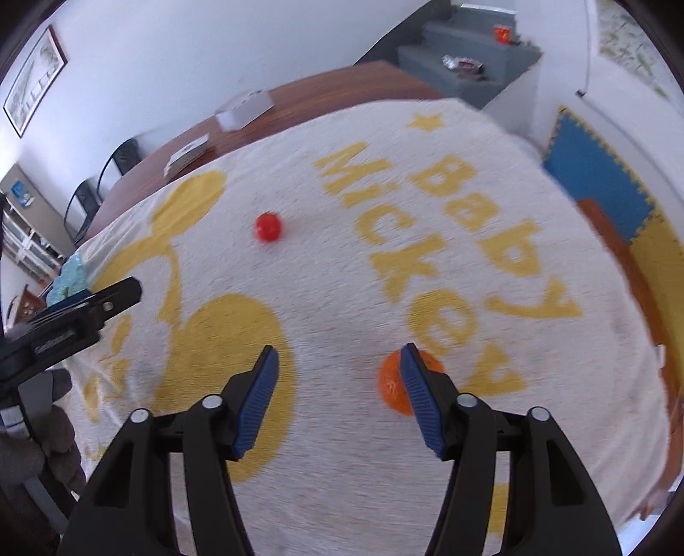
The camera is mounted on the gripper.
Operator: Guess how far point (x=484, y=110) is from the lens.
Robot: Roughly 0.841 metres.
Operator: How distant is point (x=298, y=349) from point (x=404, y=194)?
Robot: ~0.163 metres
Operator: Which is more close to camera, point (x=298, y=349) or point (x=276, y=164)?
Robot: It's point (x=298, y=349).
